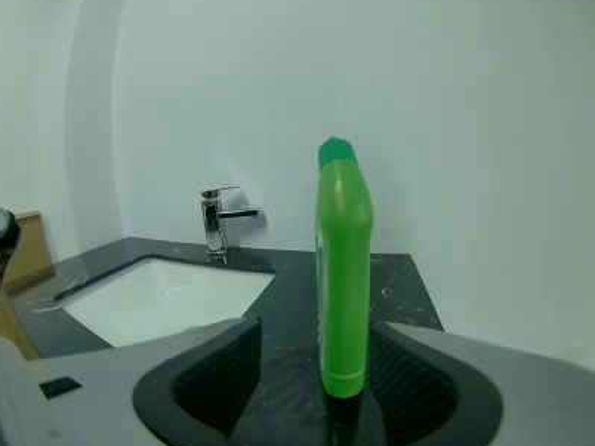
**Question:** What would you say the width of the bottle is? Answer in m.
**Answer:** 0.037 m.

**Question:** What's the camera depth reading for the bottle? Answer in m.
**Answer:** 0.150 m.

